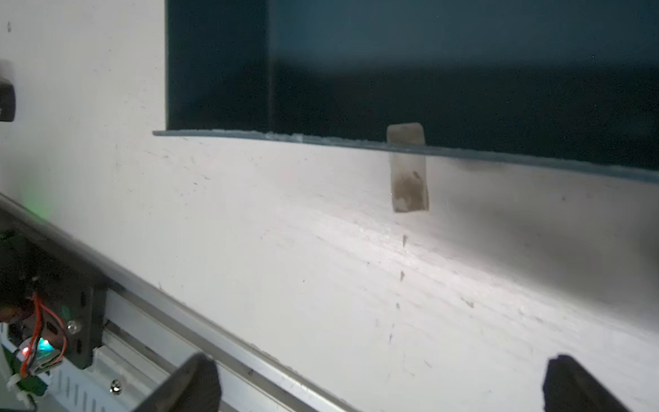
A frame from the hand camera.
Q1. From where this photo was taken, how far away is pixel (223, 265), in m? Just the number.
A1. 0.24

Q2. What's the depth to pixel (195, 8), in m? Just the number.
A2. 0.15

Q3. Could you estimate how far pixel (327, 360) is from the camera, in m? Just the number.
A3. 0.21

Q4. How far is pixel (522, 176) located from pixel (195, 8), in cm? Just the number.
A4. 15

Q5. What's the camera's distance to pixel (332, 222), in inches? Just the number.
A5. 8

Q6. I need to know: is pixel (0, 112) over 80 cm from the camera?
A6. no

